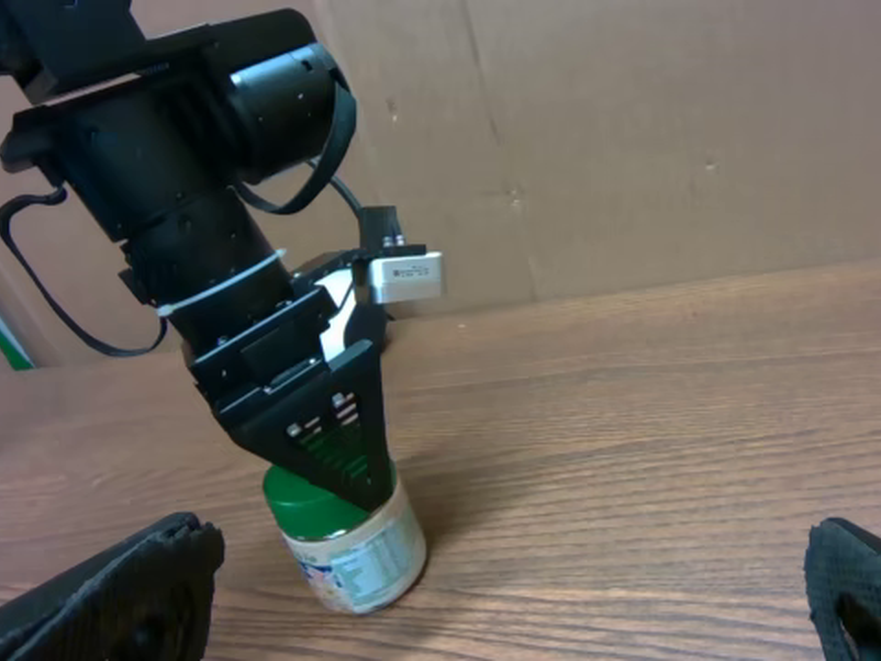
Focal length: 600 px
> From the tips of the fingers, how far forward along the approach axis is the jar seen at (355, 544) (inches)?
6.1in
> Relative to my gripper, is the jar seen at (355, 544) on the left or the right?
Left
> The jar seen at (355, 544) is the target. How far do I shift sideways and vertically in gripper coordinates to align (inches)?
3.4in left; 6.0in down
